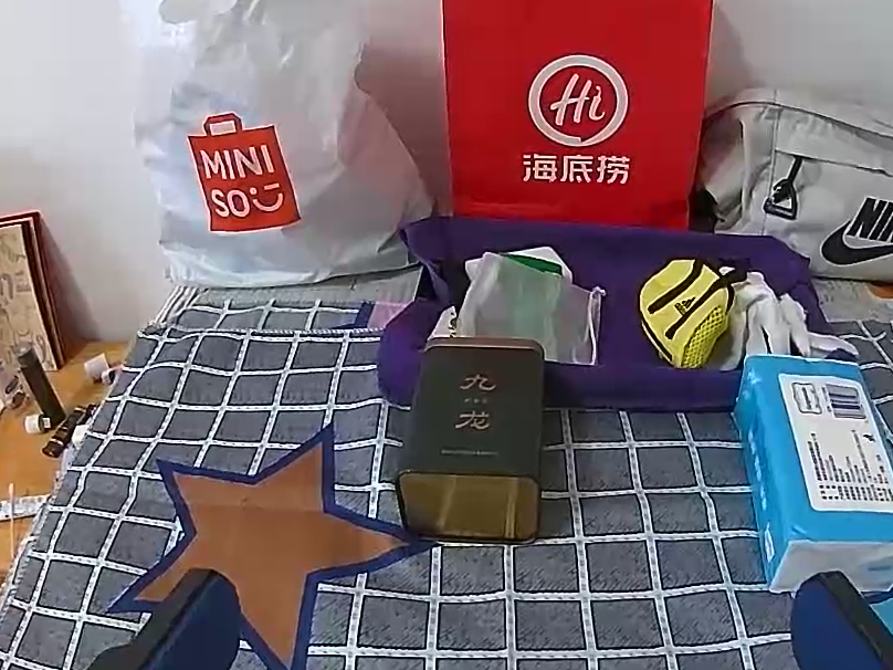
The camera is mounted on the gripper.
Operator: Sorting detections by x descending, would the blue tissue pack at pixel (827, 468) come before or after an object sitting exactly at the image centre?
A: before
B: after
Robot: A
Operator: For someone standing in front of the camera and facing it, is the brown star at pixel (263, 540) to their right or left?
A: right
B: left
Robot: A
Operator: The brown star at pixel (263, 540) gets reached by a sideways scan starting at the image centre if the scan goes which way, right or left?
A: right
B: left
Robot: B
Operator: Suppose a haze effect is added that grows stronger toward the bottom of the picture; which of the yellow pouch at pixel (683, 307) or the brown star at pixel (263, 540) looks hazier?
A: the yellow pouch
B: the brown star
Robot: B
